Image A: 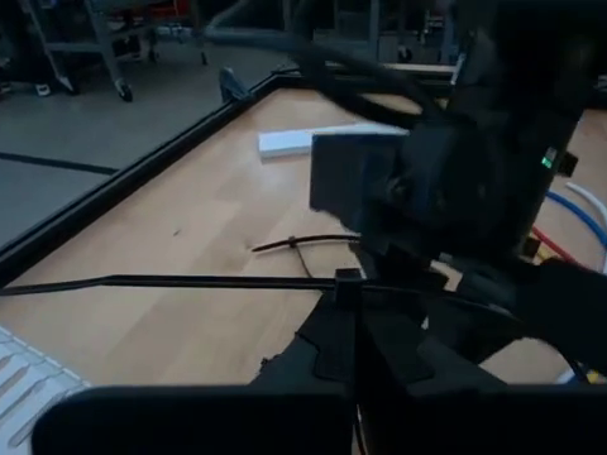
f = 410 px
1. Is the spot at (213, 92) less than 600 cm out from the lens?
yes
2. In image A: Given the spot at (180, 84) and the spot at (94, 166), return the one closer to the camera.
That would be the spot at (94, 166).
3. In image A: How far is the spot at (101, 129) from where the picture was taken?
Approximately 263 cm.
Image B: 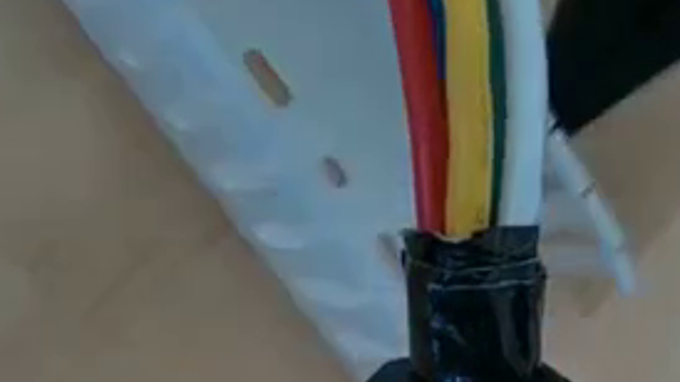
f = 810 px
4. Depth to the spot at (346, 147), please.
Looks like 16 cm.
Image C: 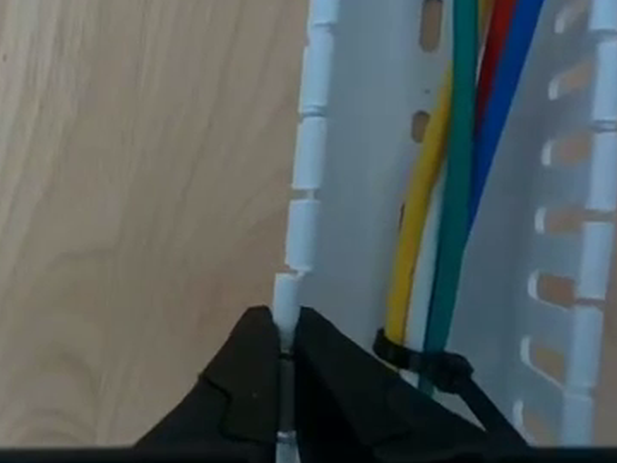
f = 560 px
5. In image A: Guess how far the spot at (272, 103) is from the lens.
I'd say 63 cm.
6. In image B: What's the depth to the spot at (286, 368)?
16 cm, roughly.
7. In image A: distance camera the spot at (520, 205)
I'd say 16 cm.
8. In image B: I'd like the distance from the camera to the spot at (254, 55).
16 cm, roughly.
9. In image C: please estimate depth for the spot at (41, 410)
I'd estimate 14 cm.
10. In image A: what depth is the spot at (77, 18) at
Roughly 315 cm from the viewpoint.
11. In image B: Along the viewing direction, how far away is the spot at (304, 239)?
Estimated at 16 cm.
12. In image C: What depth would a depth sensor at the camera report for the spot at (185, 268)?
Close to 14 cm.
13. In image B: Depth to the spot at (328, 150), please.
It's roughly 16 cm from the lens.
